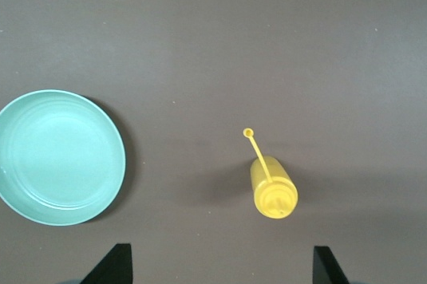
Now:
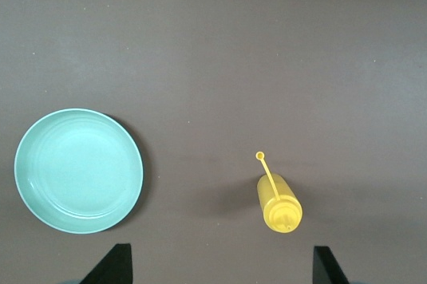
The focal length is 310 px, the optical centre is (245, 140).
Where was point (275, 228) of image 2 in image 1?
[267, 213]
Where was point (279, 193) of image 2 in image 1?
[271, 174]
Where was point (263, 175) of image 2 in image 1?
[256, 157]
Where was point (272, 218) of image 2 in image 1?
[264, 203]
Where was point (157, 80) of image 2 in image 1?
[138, 57]
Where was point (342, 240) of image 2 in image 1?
[344, 227]
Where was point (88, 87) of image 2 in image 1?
[63, 66]
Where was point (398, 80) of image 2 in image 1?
[402, 50]
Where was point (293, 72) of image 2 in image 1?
[286, 44]
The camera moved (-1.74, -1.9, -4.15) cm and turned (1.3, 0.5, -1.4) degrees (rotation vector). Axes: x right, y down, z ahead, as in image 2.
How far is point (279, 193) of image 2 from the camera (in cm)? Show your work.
In image 1: (271, 174)
Lens distortion: small
Without the rotation = (271, 174) rotated by (-1.3, -0.5, 1.4) degrees = (267, 182)
Parallax in x = 267 - 279 = -12 px
Pixels from centre = 267 - 245 = 22 px
Depth = (focal length * move right - pixels from centre * move ahead) / parallax = (310 * (-1.74) - 22 * (-4.15)) / (-12) = (-539.4 - (-91.3)) / (-12) = -448.1 / (-12) = 37.3 cm
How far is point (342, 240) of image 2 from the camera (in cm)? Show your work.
In image 1: (344, 227)
Lens distortion: small
Without the rotation = (344, 227) rotated by (-1.3, -0.5, 1.4) degrees = (339, 237)
Parallax in x = 339 - 342 = -3 px, too small to triangulate
Depth ≈ 52.2 cm
